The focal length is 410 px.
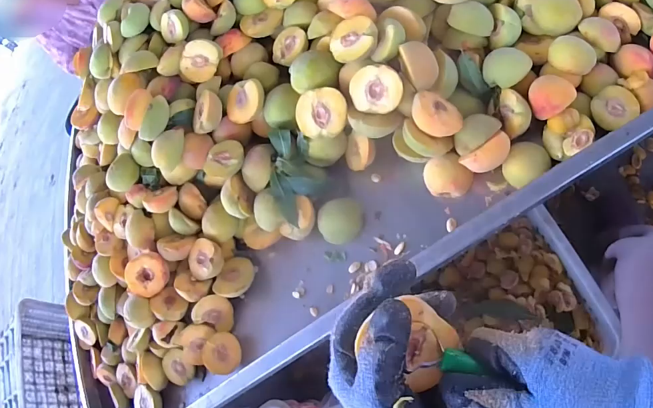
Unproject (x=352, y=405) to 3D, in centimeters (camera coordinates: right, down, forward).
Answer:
(1.2, 12.2, 23.0)

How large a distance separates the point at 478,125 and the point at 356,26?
0.636ft

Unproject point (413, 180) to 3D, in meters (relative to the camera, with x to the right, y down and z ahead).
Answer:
(0.107, -0.031, 0.507)

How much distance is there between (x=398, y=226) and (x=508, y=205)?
5.78 inches

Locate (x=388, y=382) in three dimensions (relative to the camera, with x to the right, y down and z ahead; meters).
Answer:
(0.033, 0.101, 0.214)

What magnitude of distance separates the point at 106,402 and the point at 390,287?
29.41 inches

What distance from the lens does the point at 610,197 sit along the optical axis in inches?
29.27

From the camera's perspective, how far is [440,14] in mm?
521

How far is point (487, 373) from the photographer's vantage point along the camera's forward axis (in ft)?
0.699

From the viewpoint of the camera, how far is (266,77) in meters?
0.573

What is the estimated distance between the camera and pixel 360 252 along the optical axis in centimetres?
51.1

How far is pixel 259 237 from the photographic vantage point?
1.893 feet

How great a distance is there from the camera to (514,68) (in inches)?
17.28

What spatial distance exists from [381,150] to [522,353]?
1.209ft

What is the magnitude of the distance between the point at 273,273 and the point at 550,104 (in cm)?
42.1

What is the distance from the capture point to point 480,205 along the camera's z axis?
0.462 meters

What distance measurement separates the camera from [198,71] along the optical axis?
1.899 feet

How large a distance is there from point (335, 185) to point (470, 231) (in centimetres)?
22.2
